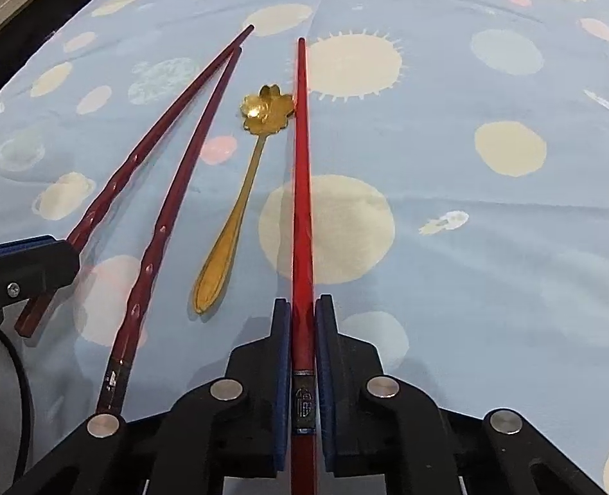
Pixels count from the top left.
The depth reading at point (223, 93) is 21.2cm.
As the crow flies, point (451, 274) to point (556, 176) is 7.2cm.
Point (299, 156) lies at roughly 17.0cm from the camera.
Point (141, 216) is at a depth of 17.5cm.
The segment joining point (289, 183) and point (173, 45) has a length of 17.4cm.
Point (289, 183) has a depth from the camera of 17.1cm.
